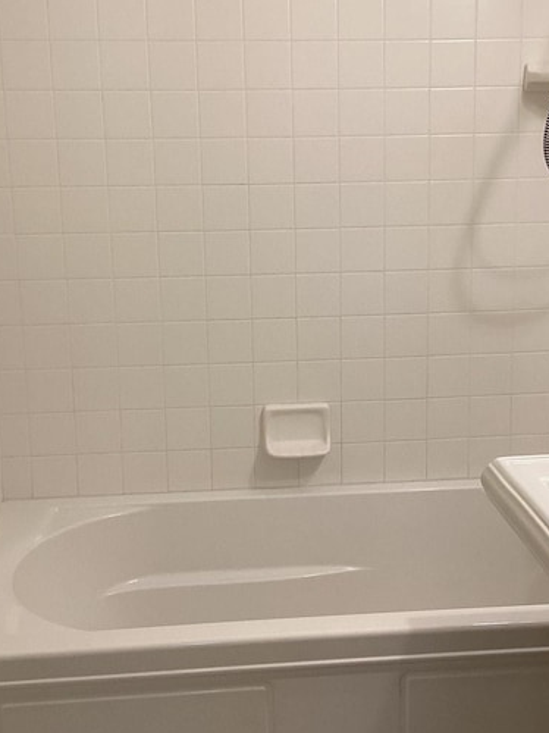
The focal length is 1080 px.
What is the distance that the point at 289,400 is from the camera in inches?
110

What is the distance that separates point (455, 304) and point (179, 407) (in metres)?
0.76

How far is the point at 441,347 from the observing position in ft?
9.14

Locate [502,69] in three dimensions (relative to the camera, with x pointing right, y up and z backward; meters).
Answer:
(0.56, 0.73, -2.62)

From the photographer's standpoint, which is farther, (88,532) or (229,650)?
(88,532)

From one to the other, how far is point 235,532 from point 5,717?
879 millimetres

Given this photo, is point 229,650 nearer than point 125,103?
Yes

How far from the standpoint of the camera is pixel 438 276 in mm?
2739

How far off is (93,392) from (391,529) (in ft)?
2.78

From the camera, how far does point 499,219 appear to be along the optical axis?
2712 millimetres

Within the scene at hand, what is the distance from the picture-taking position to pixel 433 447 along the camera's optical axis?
2848mm

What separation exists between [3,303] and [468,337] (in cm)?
118

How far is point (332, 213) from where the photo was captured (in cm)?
267

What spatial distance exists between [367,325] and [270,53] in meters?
0.72

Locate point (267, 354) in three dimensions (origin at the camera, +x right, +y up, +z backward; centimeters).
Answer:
(-2, 3, -275)

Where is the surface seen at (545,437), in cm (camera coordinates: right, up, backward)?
(73, -19, -288)

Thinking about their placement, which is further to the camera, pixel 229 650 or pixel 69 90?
pixel 69 90

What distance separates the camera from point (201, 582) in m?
2.79

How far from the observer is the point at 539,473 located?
1.68 metres

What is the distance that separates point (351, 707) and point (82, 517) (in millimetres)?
936

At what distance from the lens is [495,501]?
1.68 metres
